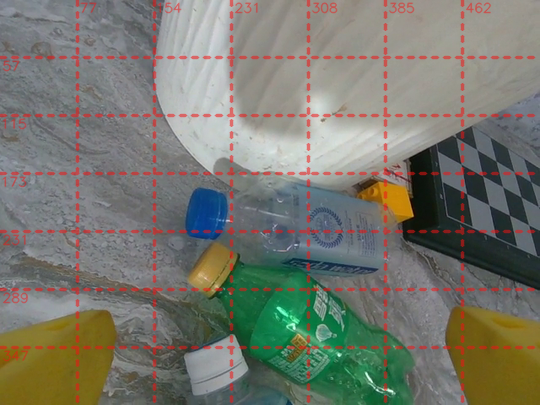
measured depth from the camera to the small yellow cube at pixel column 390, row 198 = 30.9cm
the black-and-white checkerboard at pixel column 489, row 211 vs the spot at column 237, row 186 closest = The spot at column 237, row 186
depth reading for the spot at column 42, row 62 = 23.0cm
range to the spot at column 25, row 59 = 22.5cm
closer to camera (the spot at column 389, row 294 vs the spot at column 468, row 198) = The spot at column 389, row 294
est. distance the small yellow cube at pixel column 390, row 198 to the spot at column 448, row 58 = 19.2cm
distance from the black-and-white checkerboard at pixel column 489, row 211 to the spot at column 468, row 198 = 3.7cm
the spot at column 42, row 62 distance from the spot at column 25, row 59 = 0.9cm
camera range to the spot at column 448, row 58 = 12.8cm
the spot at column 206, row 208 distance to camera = 20.1cm
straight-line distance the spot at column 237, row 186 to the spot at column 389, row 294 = 17.4cm
